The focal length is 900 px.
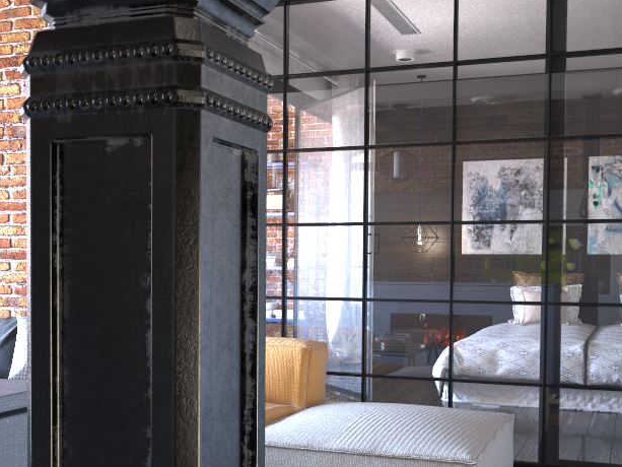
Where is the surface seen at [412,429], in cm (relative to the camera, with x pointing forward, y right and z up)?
(326, 37, -71)

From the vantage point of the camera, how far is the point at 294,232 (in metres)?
4.60

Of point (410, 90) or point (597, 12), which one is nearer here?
point (597, 12)

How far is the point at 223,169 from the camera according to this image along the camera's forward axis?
70cm

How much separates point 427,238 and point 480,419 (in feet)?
3.47

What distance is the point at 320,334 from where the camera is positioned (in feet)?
14.9

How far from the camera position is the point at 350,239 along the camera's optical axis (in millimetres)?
4496

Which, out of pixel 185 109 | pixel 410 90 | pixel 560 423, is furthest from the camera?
pixel 410 90

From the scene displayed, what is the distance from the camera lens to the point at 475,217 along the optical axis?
14.1 ft

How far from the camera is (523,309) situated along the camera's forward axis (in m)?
4.21

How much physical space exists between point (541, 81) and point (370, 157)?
856 mm

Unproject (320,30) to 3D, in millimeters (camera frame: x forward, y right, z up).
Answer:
(4590, 42, 1007)

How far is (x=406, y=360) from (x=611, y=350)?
3.06ft

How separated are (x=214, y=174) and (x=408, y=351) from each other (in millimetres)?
3784

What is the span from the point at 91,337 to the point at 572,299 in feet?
12.2

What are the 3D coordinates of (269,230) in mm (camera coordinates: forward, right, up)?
(4643, -215, 12)

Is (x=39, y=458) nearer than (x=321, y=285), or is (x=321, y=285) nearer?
(x=39, y=458)

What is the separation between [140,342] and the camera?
65 cm

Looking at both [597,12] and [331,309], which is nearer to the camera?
[597,12]

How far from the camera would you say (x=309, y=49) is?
4604 mm

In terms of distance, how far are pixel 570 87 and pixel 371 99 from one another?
36.3 inches

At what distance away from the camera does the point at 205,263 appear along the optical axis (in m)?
0.65

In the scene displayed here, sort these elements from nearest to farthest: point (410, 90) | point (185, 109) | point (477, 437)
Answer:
point (185, 109) → point (477, 437) → point (410, 90)
